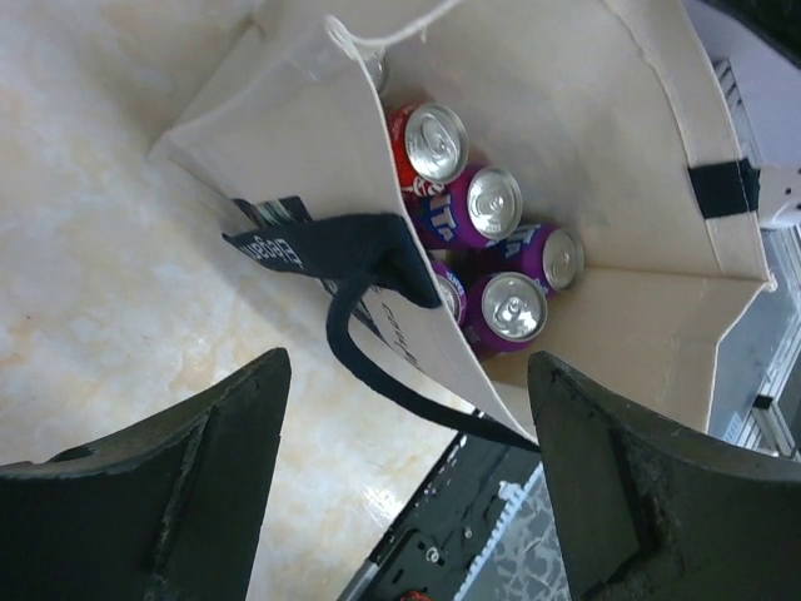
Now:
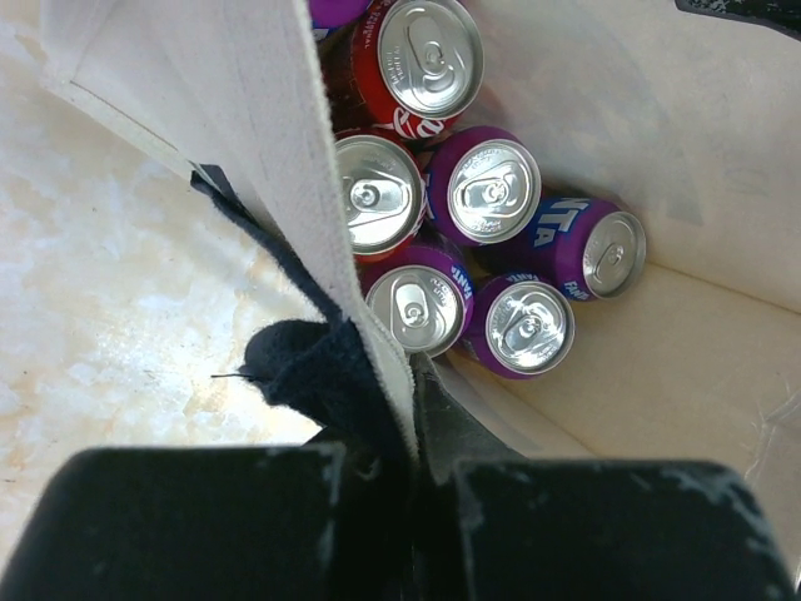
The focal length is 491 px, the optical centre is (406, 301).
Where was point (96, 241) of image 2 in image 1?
[132, 207]
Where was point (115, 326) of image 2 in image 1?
[127, 288]
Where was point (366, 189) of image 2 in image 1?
hidden
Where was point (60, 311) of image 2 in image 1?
[81, 264]
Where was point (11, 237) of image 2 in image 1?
[59, 188]
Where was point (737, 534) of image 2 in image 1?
on the gripper
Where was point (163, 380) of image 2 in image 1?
[158, 350]
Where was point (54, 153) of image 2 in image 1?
[118, 129]
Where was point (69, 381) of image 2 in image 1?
[68, 335]
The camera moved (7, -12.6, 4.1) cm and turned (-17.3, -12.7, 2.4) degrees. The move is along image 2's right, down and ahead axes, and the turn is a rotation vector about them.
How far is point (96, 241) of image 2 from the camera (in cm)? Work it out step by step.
In image 1: (132, 207)
Lens distortion: small
Corrected for the turn = (132, 207) rotated by (17.3, 12.7, -2.4) degrees = (235, 66)
Shift in y = 66 − 241 = -175 px
Pixels from centre = 66 − 301 = -235 px
Depth = (focal length × move down − pixels from centre × move ahead) ÷ shift = (491 × (-12.6) − (-235) × 4.1) ÷ (-175) = (-6186.6 − (-963.5)) ÷ (-175) = -5223.1 ÷ (-175) = 29.8 cm
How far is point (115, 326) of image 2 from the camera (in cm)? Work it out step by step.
In image 1: (127, 288)
Lens distortion: small
Corrected for the turn = (127, 288) rotated by (17.3, 12.7, -2.4) degrees = (244, 151)
Shift in y = 151 − 326 = -175 px
Pixels from centre = 151 − 301 = -150 px
Depth = (focal length × move down − pixels from centre × move ahead) ÷ shift = (491 × (-12.6) − (-150) × 4.1) ÷ (-175) = (-6186.6 − (-615)) ÷ (-175) = -5571.6 ÷ (-175) = 31.8 cm
